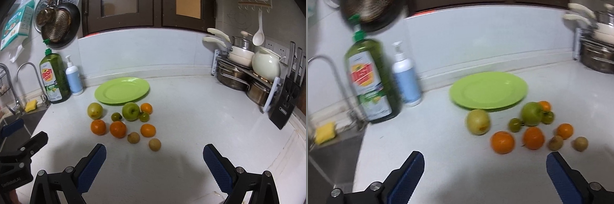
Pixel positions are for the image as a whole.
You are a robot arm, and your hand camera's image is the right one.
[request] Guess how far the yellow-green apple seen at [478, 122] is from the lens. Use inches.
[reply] 11.8 inches from the camera.
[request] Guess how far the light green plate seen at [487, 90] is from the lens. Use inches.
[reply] 18.4 inches from the camera.
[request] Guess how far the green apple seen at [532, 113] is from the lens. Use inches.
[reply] 12.2 inches from the camera.
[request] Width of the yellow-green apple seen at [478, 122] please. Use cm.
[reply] Looks like 4.9 centimetres.
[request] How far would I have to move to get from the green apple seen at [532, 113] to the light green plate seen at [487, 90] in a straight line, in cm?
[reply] Estimated: 19.1 centimetres.
